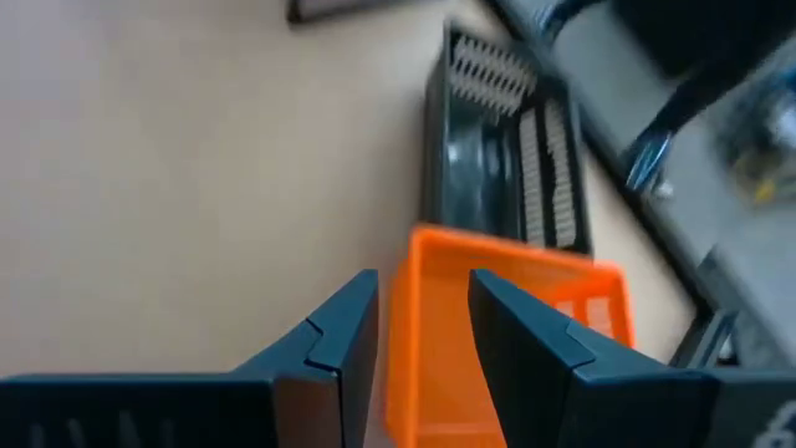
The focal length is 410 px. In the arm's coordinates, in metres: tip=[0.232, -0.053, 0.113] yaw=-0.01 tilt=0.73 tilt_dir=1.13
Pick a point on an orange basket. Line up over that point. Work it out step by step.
Orange basket: pixel (440, 411)
Spot straight below the gripper: (335, 322)
Offset right in the picture ≈ 0.064 m
Offset up in the picture ≈ -0.049 m
Picture right, in the arm's axes = (cos(yaw), sin(yaw)) = (cos(-0.01), sin(-0.01)) = (1.000, -0.010)
Picture up, in the arm's axes = (-sin(yaw), cos(yaw)) = (0.010, 1.000)
Move = offset right × picture right + offset up × picture up = 0.064 × (1.000, -0.010) + (-0.049) × (0.010, 1.000) = (0.064, -0.050) m
New position = tip + move = (0.232, -0.053) + (0.064, -0.050) = (0.296, -0.103) m
Length of the move = √(0.064² + (-0.050)²) = 0.081 m
Lined up before the move (within 0.02 m)? 0.081 ≥ 0.02, so no
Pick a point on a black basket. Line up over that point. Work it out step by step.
Black basket: pixel (501, 167)
Spot straight below the gripper: (335, 322)
Offset right in the picture ≈ 0.122 m
Offset up in the picture ≈ 0.117 m
Picture right, in the arm's axes = (cos(yaw), sin(yaw)) = (cos(-0.01), sin(-0.01)) = (1.000, -0.010)
Picture up, in the arm's axes = (-sin(yaw), cos(yaw)) = (0.010, 1.000)
Move = offset right × picture right + offset up × picture up = 0.122 × (1.000, -0.010) + 0.117 × (0.010, 1.000) = (0.123, 0.116) m
New position = tip + move = (0.232, -0.053) + (0.123, 0.116) = (0.355, 0.063) m
Length of the move = √(0.123² + 0.116²) = 0.169 m
Lined up before the move (within 0.02 m)? 0.169 ≥ 0.02, so no
